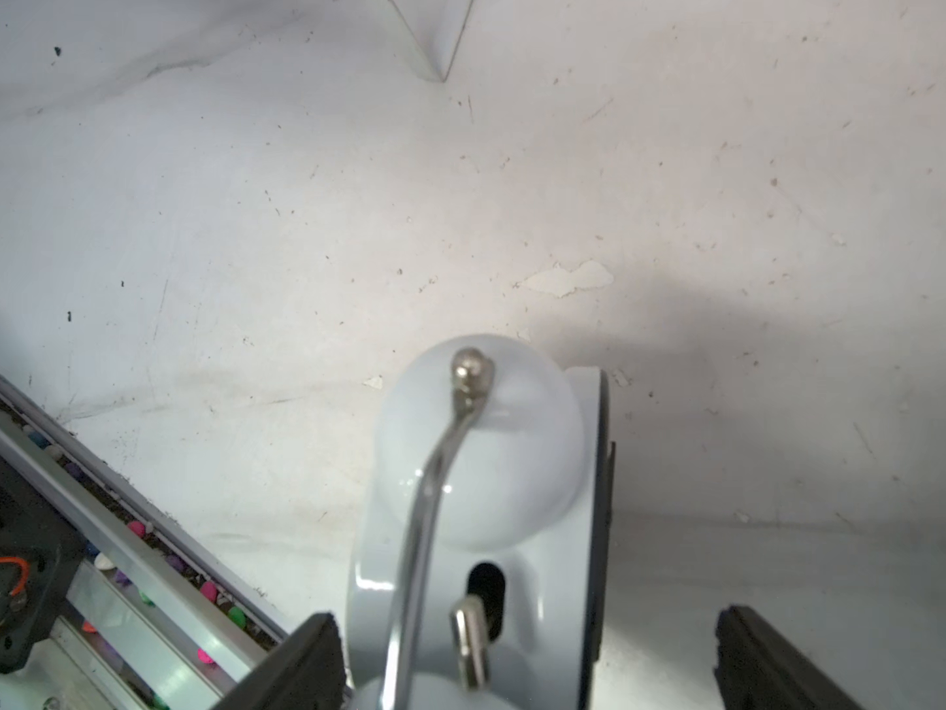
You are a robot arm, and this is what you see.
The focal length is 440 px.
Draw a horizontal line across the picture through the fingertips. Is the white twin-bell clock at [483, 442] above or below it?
above
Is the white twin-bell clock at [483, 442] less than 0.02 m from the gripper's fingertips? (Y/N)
N
